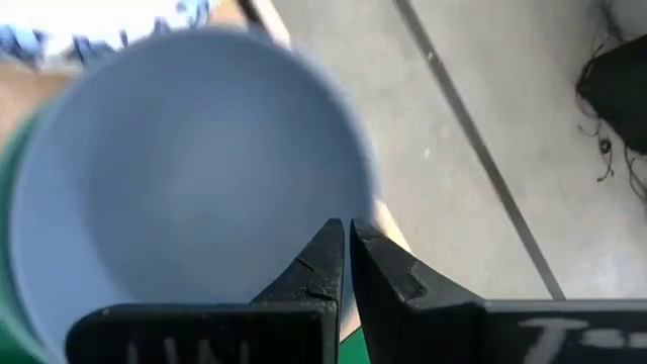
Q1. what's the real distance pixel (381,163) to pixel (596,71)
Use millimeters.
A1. 1433 millimeters

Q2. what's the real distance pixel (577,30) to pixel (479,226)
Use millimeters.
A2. 1421 millimeters

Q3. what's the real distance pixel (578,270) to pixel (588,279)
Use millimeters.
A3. 81 millimeters

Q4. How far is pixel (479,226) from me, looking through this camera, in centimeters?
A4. 142.5 centimeters

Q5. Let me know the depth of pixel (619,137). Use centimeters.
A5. 185.5 centimeters

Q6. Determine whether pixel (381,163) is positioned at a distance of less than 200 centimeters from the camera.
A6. yes

